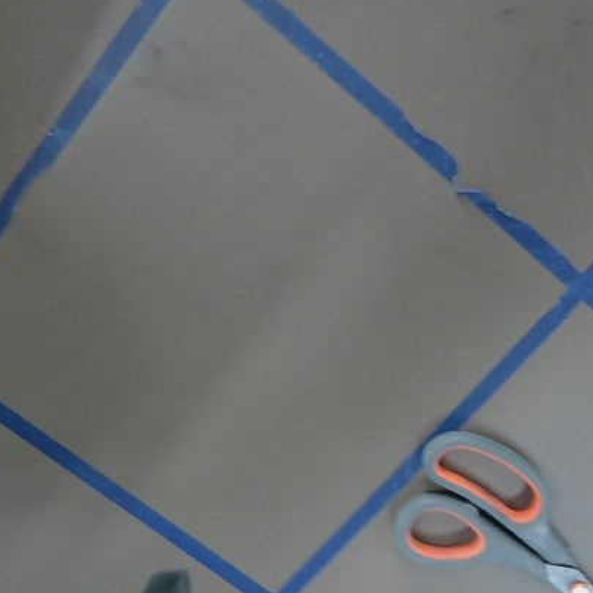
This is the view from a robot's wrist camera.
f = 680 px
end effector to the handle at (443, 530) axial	20.2 centimetres
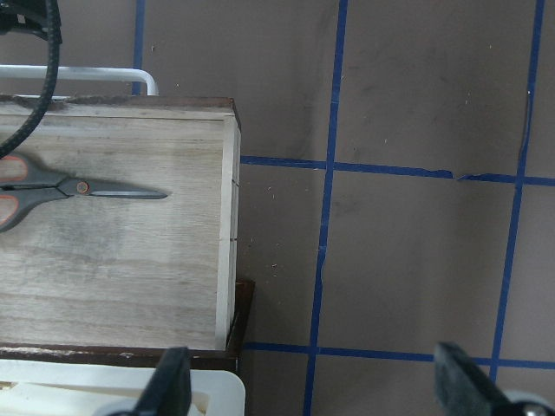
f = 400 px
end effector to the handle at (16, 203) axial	22.9 centimetres
